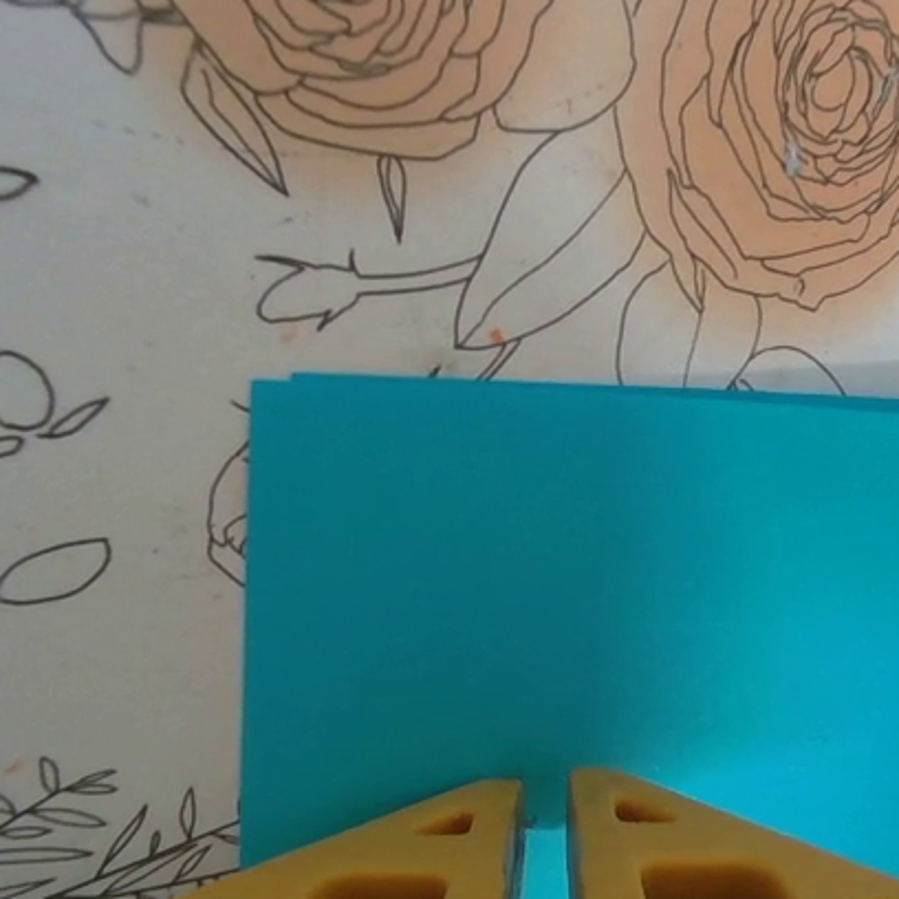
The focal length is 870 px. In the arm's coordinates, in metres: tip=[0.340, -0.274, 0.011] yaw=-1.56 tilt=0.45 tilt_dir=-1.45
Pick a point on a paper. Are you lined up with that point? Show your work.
Paper: pixel (668, 602)
Spot straight below the gripper: (536, 804)
Gap right in the picture ≈ 0.013 m
Gap up in the picture ≈ 0.024 m
Picture right, in the arm's axes = (cos(yaw), sin(yaw)) = (cos(-1.56), sin(-1.56)) = (0.011, -1.000)
Picture up, in the arm's axes = (-sin(yaw), cos(yaw)) = (1.000, 0.011)
Move = gap right × picture right + gap up × picture up = 0.013 × (0.011, -1.000) + 0.024 × (1.000, 0.011) = (0.024, -0.013) m
New position = tip + move = (0.340, -0.274) + (0.024, -0.013) = (0.364, -0.287) m
Length of the move = √(0.024² + (-0.013)²) = 0.027 m
Lined up (within 0.02 m)? 0.027 ≥ 0.02, so no
